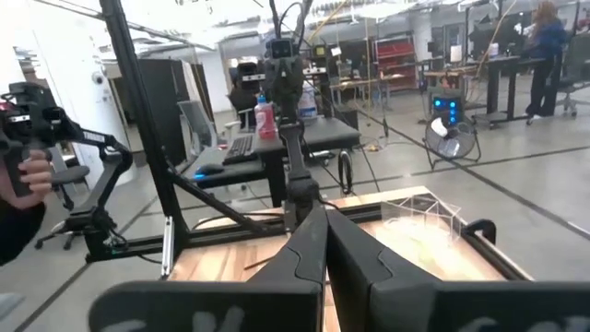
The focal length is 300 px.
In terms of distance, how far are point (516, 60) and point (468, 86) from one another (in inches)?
27.52

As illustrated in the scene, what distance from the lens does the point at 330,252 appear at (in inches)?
3.43

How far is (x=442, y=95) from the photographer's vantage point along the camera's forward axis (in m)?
3.890

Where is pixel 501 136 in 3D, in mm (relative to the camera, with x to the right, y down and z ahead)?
(2783, -409, 4021)

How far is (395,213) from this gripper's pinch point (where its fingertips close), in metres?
0.709

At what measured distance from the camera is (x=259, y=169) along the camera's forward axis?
4.133 feet

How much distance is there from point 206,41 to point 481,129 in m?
4.356

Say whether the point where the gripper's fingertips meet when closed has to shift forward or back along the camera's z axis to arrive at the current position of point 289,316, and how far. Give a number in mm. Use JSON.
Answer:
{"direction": "back", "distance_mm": 72}

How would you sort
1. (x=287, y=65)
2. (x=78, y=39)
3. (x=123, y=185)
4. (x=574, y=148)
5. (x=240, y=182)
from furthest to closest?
(x=123, y=185), (x=78, y=39), (x=574, y=148), (x=240, y=182), (x=287, y=65)

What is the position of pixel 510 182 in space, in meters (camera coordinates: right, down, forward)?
(2.002, 0.140, 2.767)

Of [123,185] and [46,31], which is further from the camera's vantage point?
[123,185]

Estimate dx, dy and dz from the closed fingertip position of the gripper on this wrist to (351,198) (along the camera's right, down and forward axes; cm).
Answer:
(17.3, 8.5, 87.3)

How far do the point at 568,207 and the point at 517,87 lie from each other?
113.59 inches

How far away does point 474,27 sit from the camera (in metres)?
4.271

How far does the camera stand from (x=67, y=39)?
352.2 centimetres

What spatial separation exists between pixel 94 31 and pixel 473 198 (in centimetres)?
480.1

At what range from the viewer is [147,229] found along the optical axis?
2.922 metres

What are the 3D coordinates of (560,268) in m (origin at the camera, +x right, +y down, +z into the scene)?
(1.503, 0.578, 1.685)

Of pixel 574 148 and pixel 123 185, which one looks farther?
pixel 123 185

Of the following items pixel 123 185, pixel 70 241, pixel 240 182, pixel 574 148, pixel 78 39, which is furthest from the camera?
pixel 123 185

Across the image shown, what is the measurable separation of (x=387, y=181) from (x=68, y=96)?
12.607 ft

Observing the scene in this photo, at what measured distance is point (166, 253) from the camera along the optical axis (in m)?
0.762

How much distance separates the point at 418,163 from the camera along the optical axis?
11.773ft

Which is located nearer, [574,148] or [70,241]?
[70,241]

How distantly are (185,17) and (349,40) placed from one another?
97.24 inches

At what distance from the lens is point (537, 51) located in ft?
13.873

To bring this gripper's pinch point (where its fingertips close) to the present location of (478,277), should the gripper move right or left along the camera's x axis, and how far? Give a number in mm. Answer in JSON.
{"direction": "right", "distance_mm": 347}
